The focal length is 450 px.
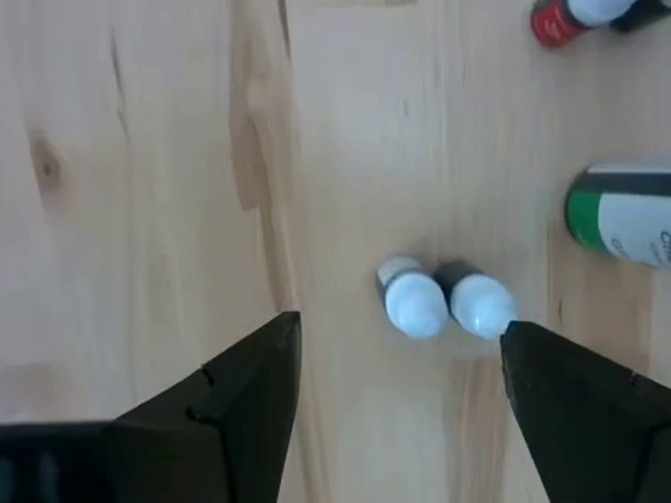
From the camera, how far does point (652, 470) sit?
0.057m

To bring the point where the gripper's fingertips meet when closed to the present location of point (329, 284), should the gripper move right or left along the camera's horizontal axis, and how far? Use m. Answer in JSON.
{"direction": "left", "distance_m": 0.020}

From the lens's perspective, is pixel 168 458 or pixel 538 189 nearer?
pixel 168 458

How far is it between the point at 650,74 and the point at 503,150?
61 millimetres

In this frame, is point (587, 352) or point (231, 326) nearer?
point (587, 352)

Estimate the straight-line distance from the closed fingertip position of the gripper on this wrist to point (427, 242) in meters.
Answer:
0.062

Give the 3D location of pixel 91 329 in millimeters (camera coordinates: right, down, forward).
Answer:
(-86, 27, 165)

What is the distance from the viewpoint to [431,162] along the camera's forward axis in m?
0.159

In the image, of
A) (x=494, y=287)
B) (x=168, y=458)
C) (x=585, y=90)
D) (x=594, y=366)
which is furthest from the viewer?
(x=585, y=90)

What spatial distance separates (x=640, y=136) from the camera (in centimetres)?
15.9

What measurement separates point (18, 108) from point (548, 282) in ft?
0.633

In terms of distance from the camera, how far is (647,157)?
6.33 inches

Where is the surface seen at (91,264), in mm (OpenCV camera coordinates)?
(-84, 5, 161)

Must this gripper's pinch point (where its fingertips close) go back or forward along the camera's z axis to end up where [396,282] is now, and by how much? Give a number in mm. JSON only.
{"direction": "forward", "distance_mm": 31}

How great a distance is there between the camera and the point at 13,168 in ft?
0.509

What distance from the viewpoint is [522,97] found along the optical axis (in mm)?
156

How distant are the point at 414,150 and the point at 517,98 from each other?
4.1cm

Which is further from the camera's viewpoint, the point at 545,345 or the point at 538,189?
the point at 538,189

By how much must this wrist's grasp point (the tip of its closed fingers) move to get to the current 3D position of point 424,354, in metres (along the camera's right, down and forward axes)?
(0.016, 0.019, 0.062)

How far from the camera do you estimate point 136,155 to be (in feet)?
0.510

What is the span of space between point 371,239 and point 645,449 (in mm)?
113

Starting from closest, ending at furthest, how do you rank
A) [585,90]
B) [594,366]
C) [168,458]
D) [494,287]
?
[168,458]
[594,366]
[494,287]
[585,90]

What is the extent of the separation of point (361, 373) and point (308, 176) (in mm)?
76

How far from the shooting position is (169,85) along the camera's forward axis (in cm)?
15.2

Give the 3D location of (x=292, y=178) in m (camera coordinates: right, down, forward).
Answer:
(-0.014, -0.025, 0.158)

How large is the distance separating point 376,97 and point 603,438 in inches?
4.86

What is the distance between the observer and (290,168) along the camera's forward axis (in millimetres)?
158
